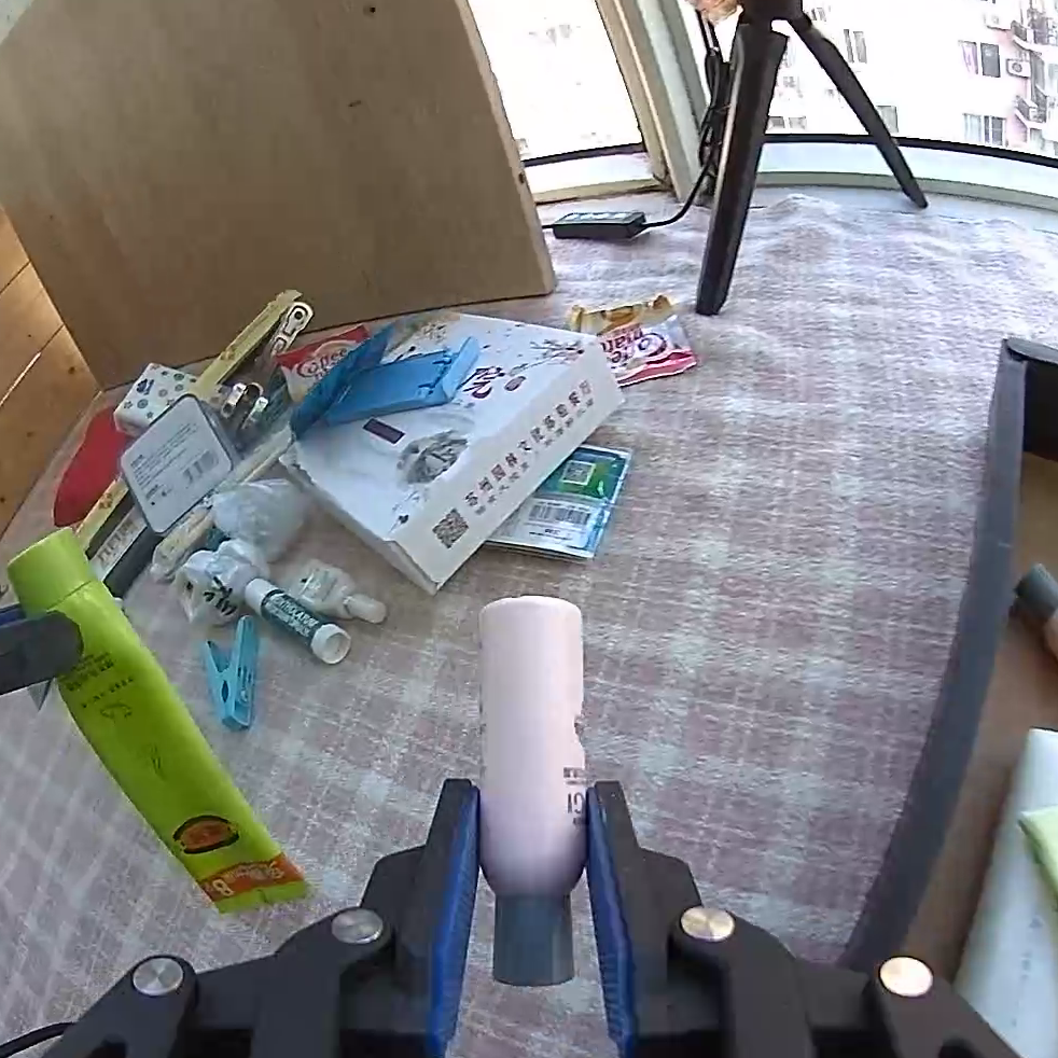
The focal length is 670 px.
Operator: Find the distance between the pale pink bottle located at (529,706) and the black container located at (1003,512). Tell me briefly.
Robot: Best guess: 15.1 cm.
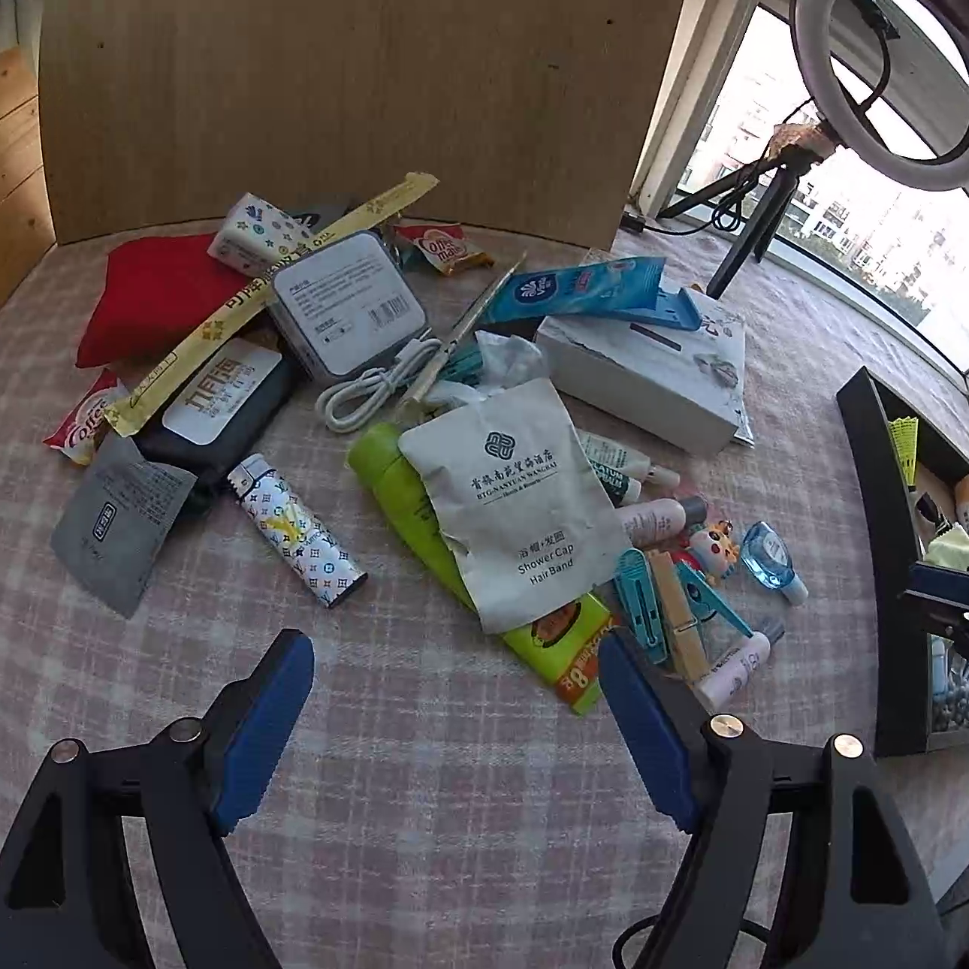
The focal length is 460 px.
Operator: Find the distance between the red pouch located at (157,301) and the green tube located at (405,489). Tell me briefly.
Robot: Best guess: 18.4 cm.
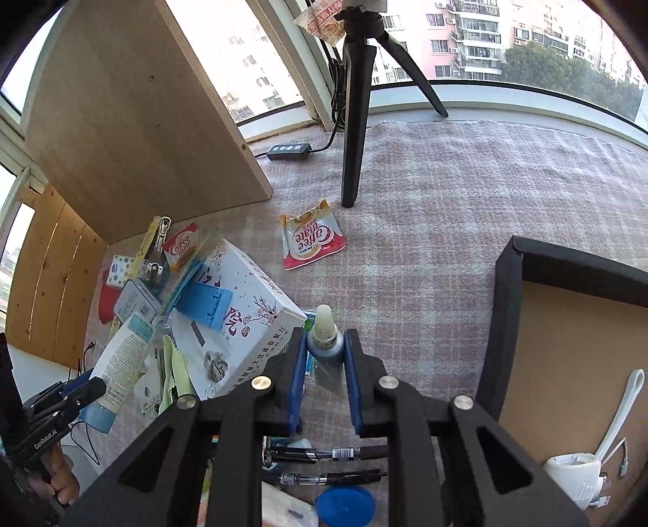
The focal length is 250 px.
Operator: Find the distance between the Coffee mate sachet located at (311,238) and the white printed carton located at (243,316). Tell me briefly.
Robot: Best guess: 10.2 cm.
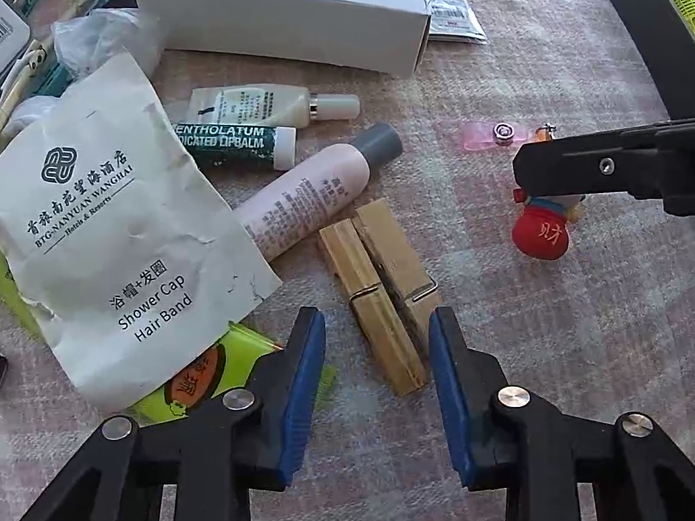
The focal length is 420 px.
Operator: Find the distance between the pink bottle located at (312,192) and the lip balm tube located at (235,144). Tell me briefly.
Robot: Best guess: 3.3 cm.
